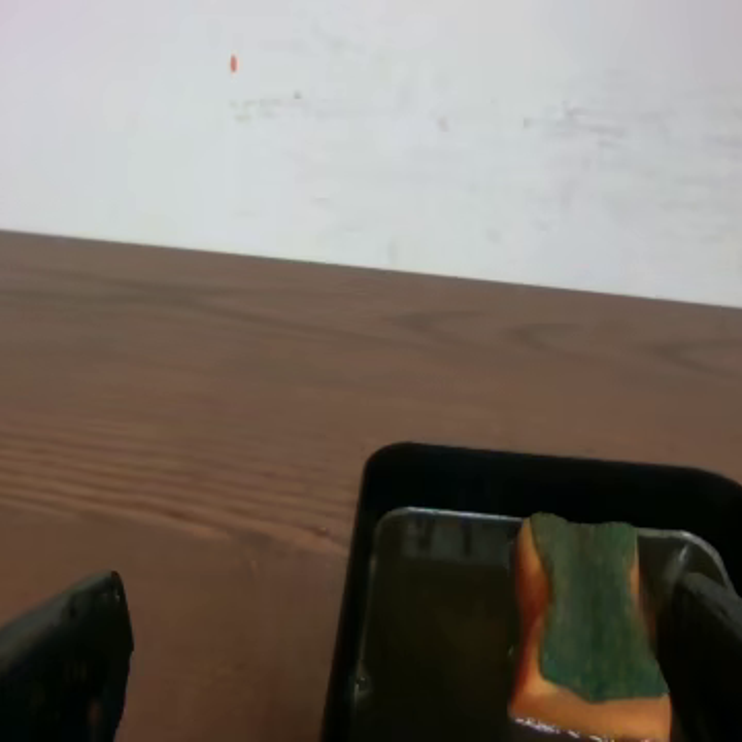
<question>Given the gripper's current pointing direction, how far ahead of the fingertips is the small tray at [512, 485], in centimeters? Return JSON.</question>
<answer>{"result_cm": 20}</answer>
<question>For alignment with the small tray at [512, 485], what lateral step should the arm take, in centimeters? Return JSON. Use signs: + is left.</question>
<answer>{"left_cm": -6}</answer>
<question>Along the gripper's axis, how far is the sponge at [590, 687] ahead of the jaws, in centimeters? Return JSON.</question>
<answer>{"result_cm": 9}</answer>
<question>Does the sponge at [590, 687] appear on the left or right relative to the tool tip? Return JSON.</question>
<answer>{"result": "right"}</answer>
